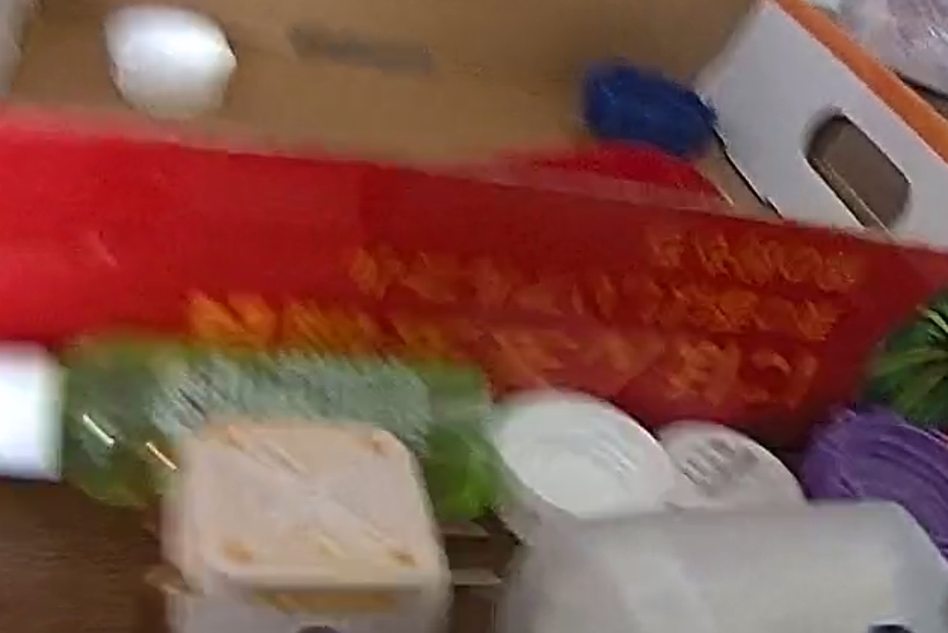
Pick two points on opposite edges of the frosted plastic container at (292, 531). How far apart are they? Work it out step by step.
True size ≈ 4.7 cm
Opposite edges: (166, 560), (444, 560)
Apparent size = 444 - 166 = 278 px
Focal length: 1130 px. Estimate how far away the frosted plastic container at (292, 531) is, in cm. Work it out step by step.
Distance from the camera = focal length * true size / apparent size = 1130 * 4.7 / 278 = 19.1 cm
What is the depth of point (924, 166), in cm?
36.7
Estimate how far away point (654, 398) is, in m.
0.272
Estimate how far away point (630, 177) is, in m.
0.342
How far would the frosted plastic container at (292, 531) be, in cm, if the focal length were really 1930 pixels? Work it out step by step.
Distance from the camera = focal length * true size / apparent size = 1930 * 4.7 / 278 = 32.6 cm
